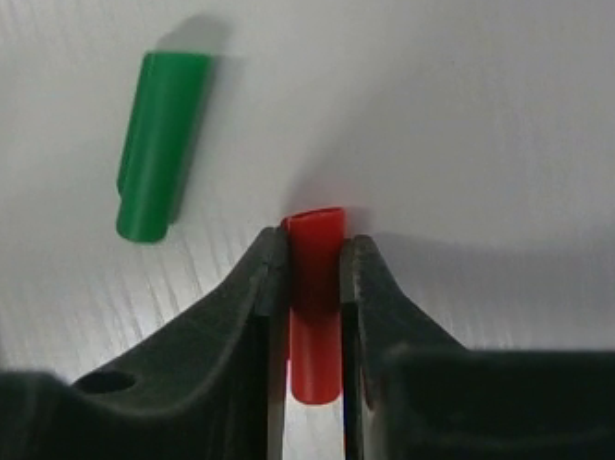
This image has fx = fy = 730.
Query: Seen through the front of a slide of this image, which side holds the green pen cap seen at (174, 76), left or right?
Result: left
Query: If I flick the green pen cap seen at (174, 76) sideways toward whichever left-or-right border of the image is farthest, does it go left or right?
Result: right
